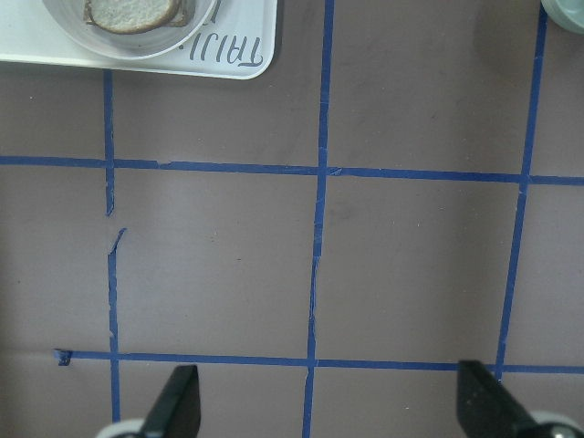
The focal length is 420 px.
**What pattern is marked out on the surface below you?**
A grid of blue lines

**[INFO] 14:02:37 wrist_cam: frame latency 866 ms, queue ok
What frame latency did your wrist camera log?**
866 ms

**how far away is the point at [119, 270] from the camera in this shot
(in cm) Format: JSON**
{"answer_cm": 50.3}

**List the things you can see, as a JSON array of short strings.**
["white tray", "bowl", "bread-like item", "blue tape", "grey surface", "pale round object", "gripper fingers"]

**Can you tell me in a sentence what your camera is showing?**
I'm looking down at a greyish surface marked with blue tape lines, with a white tray and a bowl holding what looks like a piece of bread at the top left, a pale round object partly in view at the top right, and my dark gripper fingers at the bottom edge.

